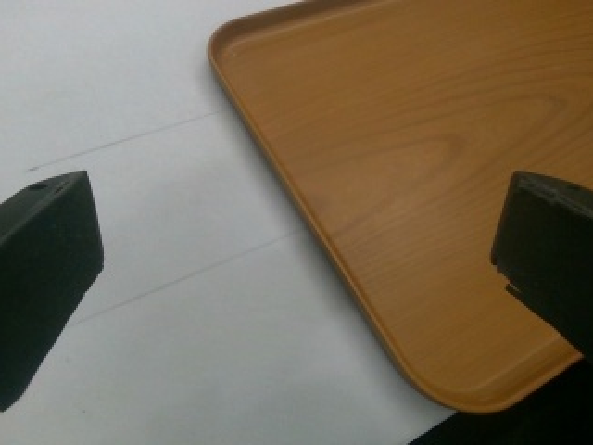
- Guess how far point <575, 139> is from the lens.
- 10.2 inches
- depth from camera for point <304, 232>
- 8.3 inches
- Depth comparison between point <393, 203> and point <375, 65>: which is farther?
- point <375, 65>
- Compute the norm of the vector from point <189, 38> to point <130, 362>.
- 8.2 inches
